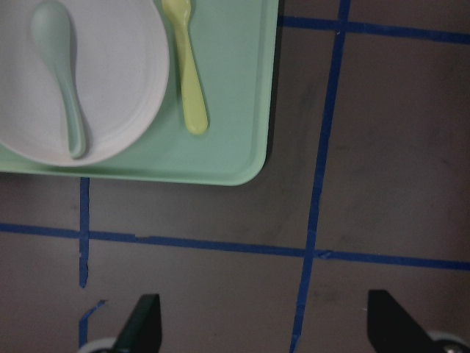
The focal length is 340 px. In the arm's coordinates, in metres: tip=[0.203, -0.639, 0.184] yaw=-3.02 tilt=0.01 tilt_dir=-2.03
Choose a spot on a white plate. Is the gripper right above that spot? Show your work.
White plate: pixel (121, 65)
Where the gripper would land: (248, 214)
Offset right in the image ≈ -0.118 m
Offset up in the image ≈ 0.152 m
Image right, in the arm's axes = (cos(yaw), sin(yaw)) = (cos(-3.02), sin(-3.02)) = (-0.993, -0.121)
Image up, in the arm's axes = (-sin(yaw), cos(yaw)) = (0.121, -0.993)
Move = offset right · image right + offset up · image up = -0.118 · (-0.993, -0.121) + 0.152 · (0.121, -0.993) = (0.136, -0.137) m
Goal = tip + move = (0.203, -0.639) + (0.136, -0.137) = (0.339, -0.776) m
Length of the move = √(0.136² + (-0.137)²) = 0.193 m
Lined up (within 0.02 m)? 0.193 ≥ 0.02, so no
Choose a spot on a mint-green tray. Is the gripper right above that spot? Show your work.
Mint-green tray: pixel (232, 31)
Where the gripper would land: (248, 214)
Offset right in the image ≈ -0.011 m
Offset up in the image ≈ 0.183 m
Image right, in the arm's axes = (cos(yaw), sin(yaw)) = (cos(-3.02), sin(-3.02)) = (-0.993, -0.121)
Image up, in the arm's axes = (-sin(yaw), cos(yaw)) = (0.121, -0.993)
Move = offset right · image right + offset up · image up = -0.011 · (-0.993, -0.121) + 0.183 · (0.121, -0.993) = (0.033, -0.180) m
Goal = tip + move = (0.203, -0.639) + (0.033, -0.180) = (0.236, -0.819) m
Length of the move = √(0.033² + (-0.180)²) = 0.183 m
Lined up (within 0.02 m)? 0.183 ≥ 0.02, so no
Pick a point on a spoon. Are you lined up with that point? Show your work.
Spoon: pixel (51, 29)
Where the gripper would land: (248, 214)
Offset right in the image ≈ -0.179 m
Offset up in the image ≈ 0.185 m
Image right, in the arm's axes = (cos(yaw), sin(yaw)) = (cos(-3.02), sin(-3.02)) = (-0.993, -0.121)
Image up, in the arm's axes = (-sin(yaw), cos(yaw)) = (0.121, -0.993)
Move = offset right · image right + offset up · image up = -0.179 · (-0.993, -0.121) + 0.185 · (0.121, -0.993) = (0.200, -0.162) m
Goal = tip + move = (0.203, -0.639) + (0.200, -0.162) = (0.403, -0.801) m
Length of the move = √(0.200² + (-0.162)²) = 0.257 m
Lined up (within 0.02 m)? 0.257 ≥ 0.02, so no
